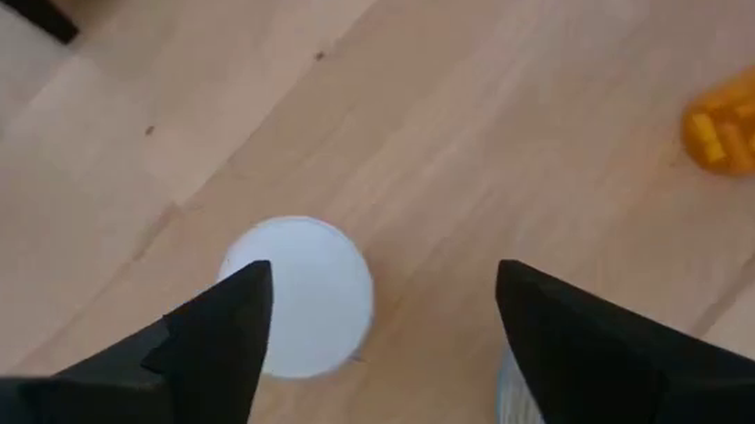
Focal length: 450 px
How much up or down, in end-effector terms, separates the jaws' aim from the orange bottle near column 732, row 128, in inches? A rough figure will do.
1 inch up

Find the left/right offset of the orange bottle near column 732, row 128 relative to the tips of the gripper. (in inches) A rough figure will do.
6 inches to the right

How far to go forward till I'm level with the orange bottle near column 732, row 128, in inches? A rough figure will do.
3 inches

